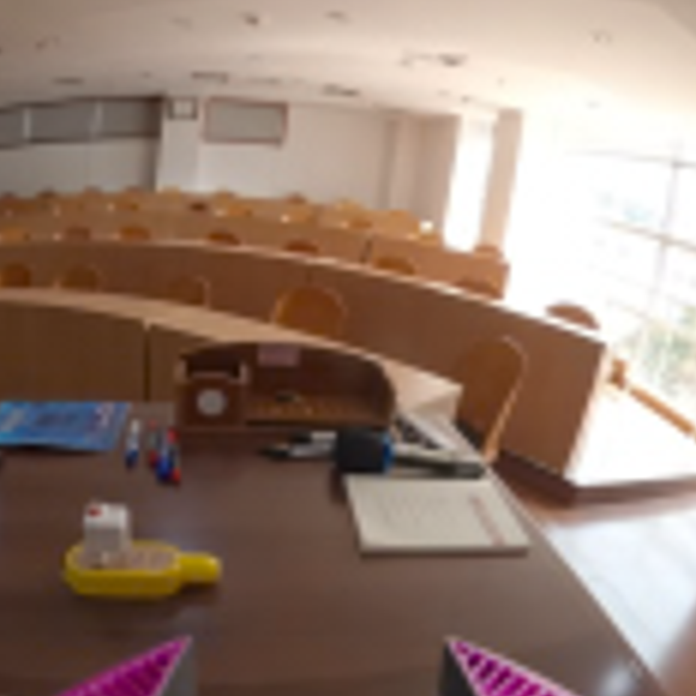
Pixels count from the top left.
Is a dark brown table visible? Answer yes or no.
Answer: Yes.
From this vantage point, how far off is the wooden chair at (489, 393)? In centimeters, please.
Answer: 238
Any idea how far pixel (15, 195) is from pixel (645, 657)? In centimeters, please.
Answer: 822
